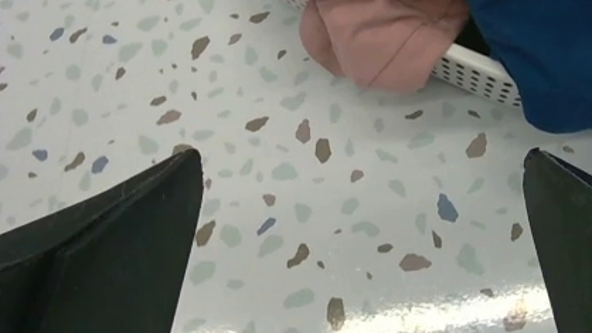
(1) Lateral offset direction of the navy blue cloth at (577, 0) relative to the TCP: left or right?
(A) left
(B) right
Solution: B
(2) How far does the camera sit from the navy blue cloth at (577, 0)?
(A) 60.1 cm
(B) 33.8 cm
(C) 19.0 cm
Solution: B
